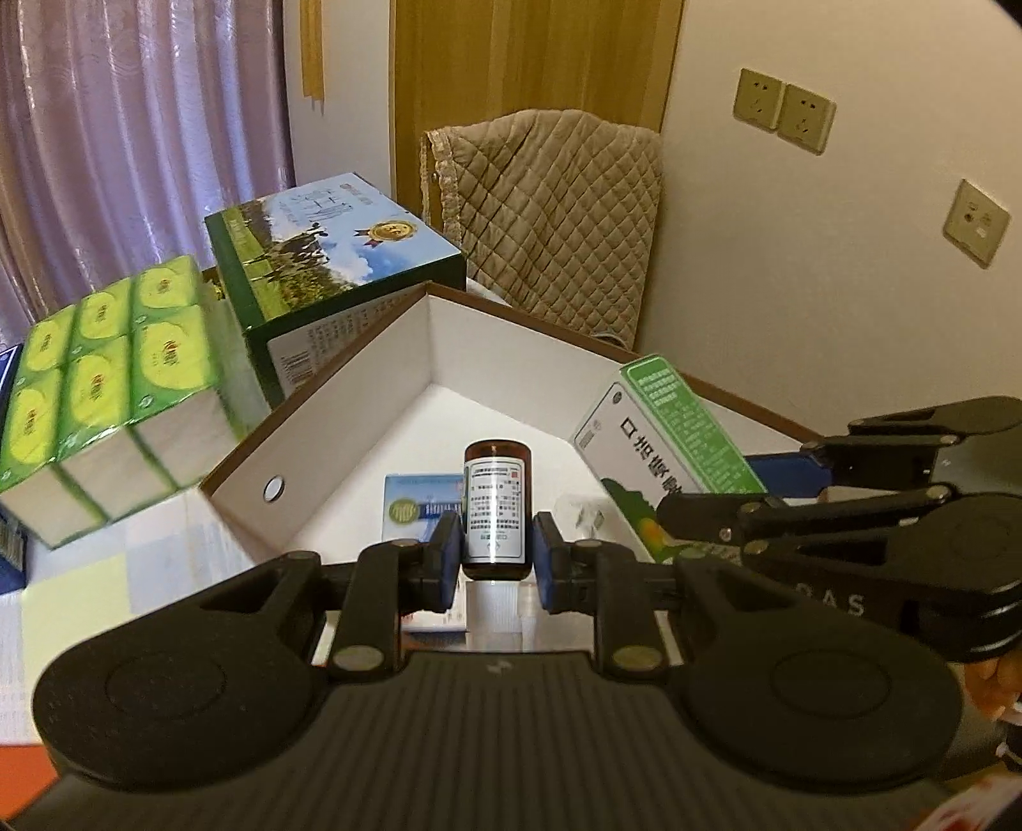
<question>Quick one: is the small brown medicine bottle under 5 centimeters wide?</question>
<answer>Yes</answer>
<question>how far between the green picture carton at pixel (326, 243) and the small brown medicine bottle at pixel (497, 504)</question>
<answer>I get 35.6 centimeters.</answer>
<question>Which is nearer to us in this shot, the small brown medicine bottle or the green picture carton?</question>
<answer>It's the small brown medicine bottle.</answer>
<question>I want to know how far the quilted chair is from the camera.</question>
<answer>Its depth is about 63.8 centimeters.</answer>
